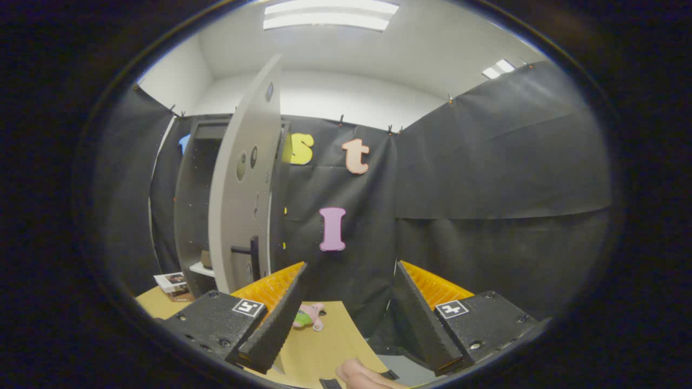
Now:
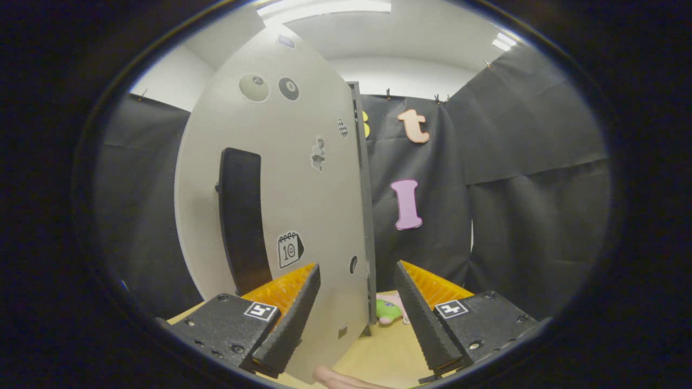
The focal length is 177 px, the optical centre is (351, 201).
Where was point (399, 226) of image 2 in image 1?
[322, 247]
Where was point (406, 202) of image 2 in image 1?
[332, 228]
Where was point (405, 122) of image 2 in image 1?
[348, 152]
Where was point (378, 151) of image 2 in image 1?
[315, 176]
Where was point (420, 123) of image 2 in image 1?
[363, 154]
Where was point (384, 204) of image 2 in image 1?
[312, 226]
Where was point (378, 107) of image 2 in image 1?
[326, 133]
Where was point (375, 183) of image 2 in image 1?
[306, 206]
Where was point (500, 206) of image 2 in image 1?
[423, 242]
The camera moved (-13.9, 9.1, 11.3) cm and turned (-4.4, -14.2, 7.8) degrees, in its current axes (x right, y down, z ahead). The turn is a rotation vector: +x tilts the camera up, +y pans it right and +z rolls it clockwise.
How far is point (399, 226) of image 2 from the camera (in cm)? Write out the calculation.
Same point in image 1: (322, 247)
Lens distortion: too large to triangulate
Depth ≈ 97.6 cm
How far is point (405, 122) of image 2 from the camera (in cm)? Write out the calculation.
Same point in image 1: (348, 152)
Lens distortion: too large to triangulate
Depth ≈ 98.2 cm
